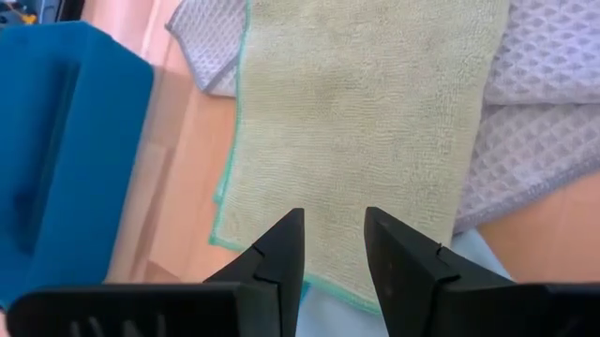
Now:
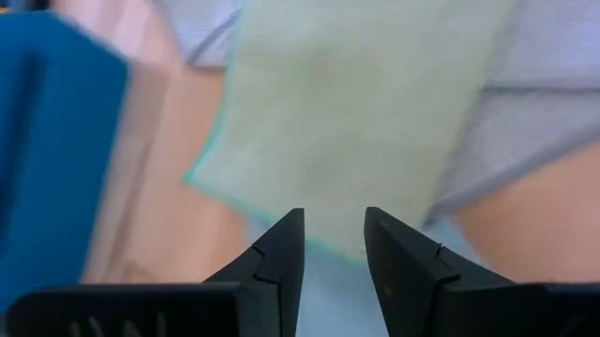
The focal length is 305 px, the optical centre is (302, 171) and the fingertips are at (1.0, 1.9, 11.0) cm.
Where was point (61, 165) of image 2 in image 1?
[90, 167]
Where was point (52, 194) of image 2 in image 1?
[81, 196]
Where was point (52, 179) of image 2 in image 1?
[81, 181]
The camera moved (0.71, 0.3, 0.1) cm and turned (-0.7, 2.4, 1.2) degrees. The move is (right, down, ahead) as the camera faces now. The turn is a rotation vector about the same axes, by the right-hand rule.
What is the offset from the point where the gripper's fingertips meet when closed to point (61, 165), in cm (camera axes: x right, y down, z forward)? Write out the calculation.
Same point in image 1: (90, 167)
Lens distortion: small
With the camera's turn undone = (90, 167) rotated by (0.7, -2.4, -1.2) degrees = (70, 168)
Disparity in x = 70 - 61 = 9 px, too small to triangulate
Depth by eye ≈ 25.8 cm
Right of the camera ≈ -20.7 cm
Down from the camera ≈ -0.6 cm
From the fingertips = (right, down, depth) - fingertips = (-20.7, -0.6, 25.8) - (1.0, 1.9, 11.0) = (-21.7, -2.5, 14.8) cm
Is that point where the fingertips would close? no
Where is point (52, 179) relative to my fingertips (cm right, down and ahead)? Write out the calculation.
Same point in image 1: (81, 181)
Lens distortion: small
With the camera's turn undone = (81, 181) rotated by (0.7, -2.4, -1.2) degrees = (61, 182)
Disparity in x = 61 - 52 = 9 px, too small to triangulate
Depth by eye ≈ 25.5 cm
Right of the camera ≈ -21.3 cm
Down from the camera ≈ 0.6 cm
From the fingertips = (right, down, depth) - fingertips = (-21.3, 0.6, 25.5) - (1.0, 1.9, 11.0) = (-22.3, -1.3, 14.5) cm
Is that point where the fingertips would close? no
